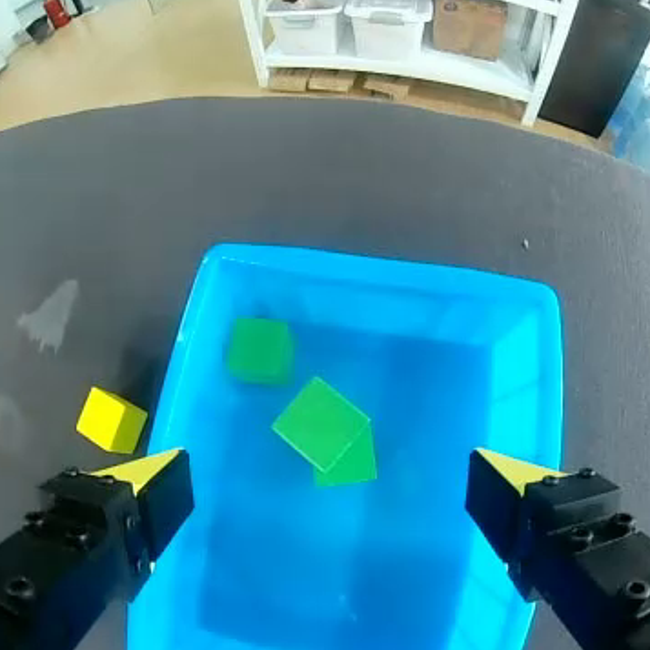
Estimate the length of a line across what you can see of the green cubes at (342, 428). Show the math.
Real size ~ 3.0 cm
Opposite edges: (306, 460), (363, 411)
Size in pixels = sqrt((363 - 306)**2 + (460 - 411)**2) = 75 px
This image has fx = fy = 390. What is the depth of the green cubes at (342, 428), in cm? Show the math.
Depth = focal length * real size / size in pixels = 390 * 3.0 / 75 = 15.6 cm
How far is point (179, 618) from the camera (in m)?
0.15
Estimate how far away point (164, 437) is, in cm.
14.4
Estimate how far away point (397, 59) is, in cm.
116.1
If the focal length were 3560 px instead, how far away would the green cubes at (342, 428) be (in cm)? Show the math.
Depth = focal length * real size / size in pixels = 3560 * 3.0 / 75 = 142.4 cm
